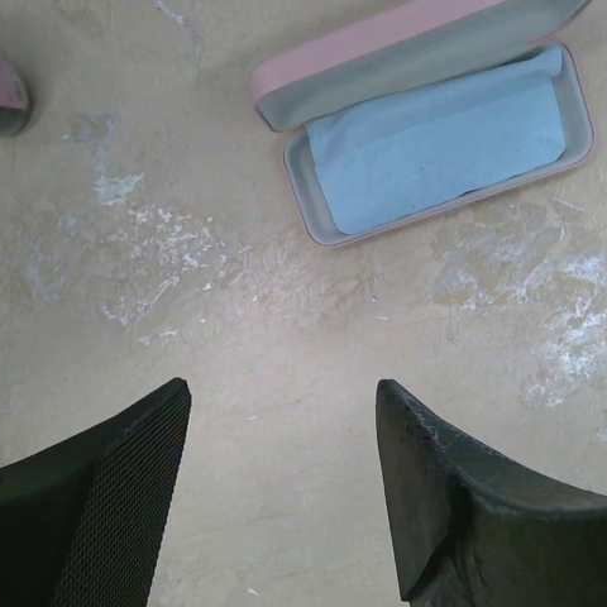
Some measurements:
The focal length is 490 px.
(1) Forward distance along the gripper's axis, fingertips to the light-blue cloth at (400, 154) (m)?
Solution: 0.170
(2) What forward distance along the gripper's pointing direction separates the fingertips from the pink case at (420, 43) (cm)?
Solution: 14.8
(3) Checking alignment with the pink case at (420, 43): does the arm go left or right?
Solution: right
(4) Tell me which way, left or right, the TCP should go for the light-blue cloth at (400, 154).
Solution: right
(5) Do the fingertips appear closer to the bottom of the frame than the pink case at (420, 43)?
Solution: yes
